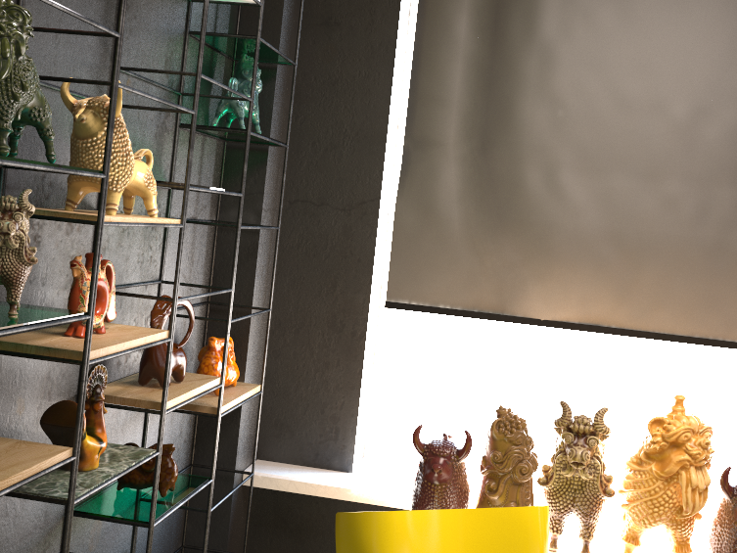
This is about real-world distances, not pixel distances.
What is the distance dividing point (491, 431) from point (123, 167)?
5.23ft

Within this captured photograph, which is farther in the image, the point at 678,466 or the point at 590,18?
the point at 590,18

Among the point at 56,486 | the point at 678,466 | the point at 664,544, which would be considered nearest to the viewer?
the point at 56,486

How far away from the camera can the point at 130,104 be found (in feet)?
8.98

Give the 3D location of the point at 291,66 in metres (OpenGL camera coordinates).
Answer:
(-0.34, 0.92, -3.75)

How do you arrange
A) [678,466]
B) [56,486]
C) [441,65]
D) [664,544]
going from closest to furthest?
[56,486], [678,466], [664,544], [441,65]

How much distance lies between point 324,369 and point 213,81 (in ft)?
5.29

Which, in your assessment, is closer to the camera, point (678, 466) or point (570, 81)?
point (678, 466)

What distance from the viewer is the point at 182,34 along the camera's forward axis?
9.99 ft

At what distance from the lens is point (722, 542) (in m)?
3.01

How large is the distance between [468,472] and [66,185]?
2.39 m

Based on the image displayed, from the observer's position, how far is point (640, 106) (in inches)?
141

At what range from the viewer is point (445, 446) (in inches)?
123

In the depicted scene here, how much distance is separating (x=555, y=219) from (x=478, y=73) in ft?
2.37

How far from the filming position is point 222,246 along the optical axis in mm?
3636

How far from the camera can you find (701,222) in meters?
3.56

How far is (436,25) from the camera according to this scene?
3.73m

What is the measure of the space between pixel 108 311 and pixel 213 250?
1167 millimetres

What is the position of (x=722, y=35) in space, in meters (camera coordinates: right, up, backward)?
(1.49, 1.01, -3.51)

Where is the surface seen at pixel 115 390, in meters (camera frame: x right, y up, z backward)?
(-0.78, -0.35, -2.75)

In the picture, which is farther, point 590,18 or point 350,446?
point 350,446

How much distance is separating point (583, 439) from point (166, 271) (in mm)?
1607

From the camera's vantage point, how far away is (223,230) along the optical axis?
3631 mm
